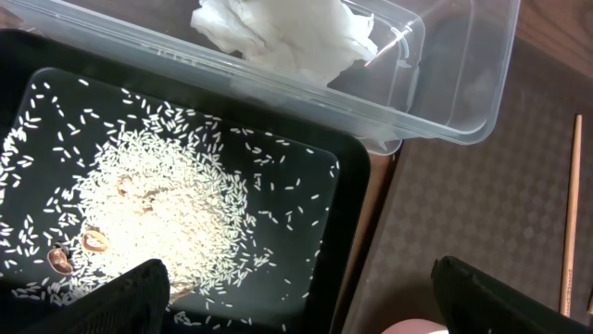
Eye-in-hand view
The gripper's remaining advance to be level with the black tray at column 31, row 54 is 0.147 m.
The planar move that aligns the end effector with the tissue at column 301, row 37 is 0.003 m to the right and 0.060 m up.
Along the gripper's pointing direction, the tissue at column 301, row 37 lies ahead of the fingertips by 0.185 m.
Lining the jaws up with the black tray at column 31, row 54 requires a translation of 0.183 m to the left and 0.052 m up.
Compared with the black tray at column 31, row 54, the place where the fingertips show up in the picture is lower.
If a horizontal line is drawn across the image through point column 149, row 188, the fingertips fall below it.
